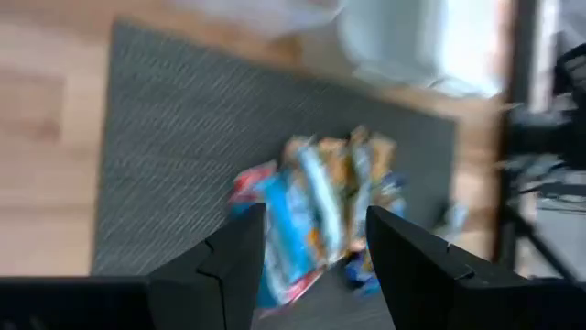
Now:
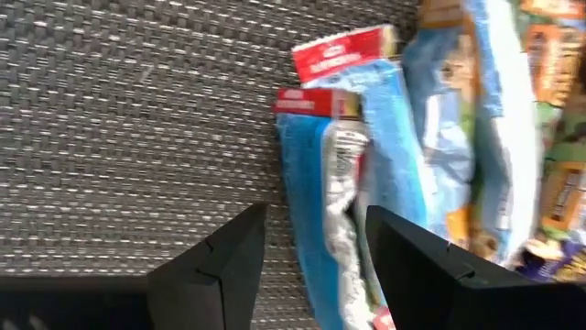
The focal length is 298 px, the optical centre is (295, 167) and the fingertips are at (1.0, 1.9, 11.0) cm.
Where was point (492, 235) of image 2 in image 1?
[326, 239]
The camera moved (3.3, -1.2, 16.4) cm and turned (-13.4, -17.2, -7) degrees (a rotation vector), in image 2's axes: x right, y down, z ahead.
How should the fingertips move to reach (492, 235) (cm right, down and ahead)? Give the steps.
Same point in image 1: (326, 239)
Lens distortion: small
Corrected for the turn = (326, 239) rotated by (13.4, 17.2, 7) degrees = (415, 179)
Parallax in x = 415 − 492 = -77 px
Pixels from centre = 415 − 295 = 120 px
Depth = (focal length × move right − pixels from centre × move ahead) / parallax = (298 × 3.3 − 120 × 16.4) / (-77) = (983.4 − 1968) / (-77) = -984.6 / (-77) = 12.8 cm
Right of the camera = (x − centre x) × depth / focal length = (492 − 295) × 12.8 / 298 = 8.5 cm
Down from the camera = (y − centre y) × depth / focal length = (235 − 167) × 12.8 / 298 = 2.9 cm
Offset = (right, down, depth) − fingertips = (8.5, 2.9, 12.8) − (1.0, 1.9, 11.0) = (7.5, 1.0, 1.8) cm
Is that point where the fingertips would close? no
